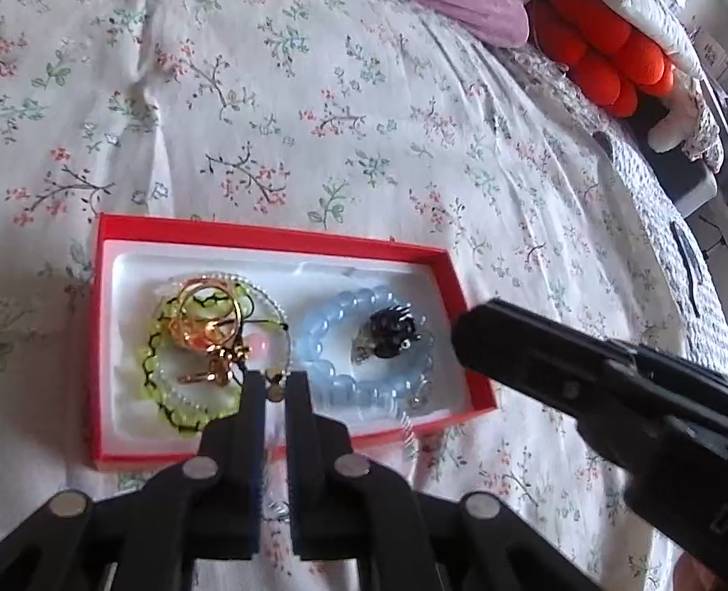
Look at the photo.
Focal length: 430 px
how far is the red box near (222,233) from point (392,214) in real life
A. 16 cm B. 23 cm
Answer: A
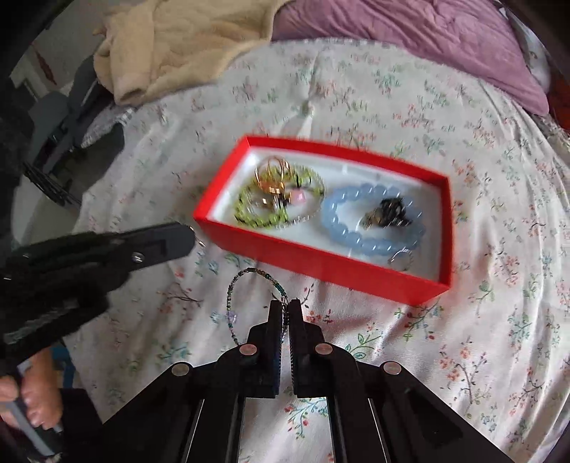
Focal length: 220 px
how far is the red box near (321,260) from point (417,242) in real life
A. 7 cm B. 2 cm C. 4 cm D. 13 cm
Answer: A
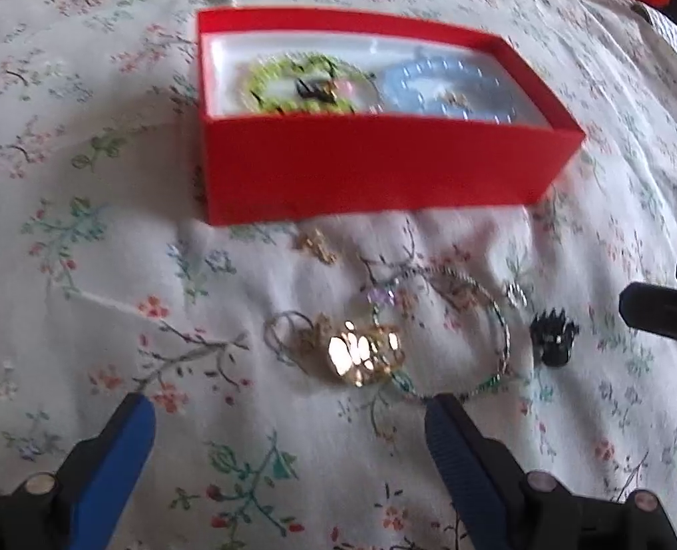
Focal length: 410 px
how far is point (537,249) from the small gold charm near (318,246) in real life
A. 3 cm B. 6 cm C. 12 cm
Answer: C
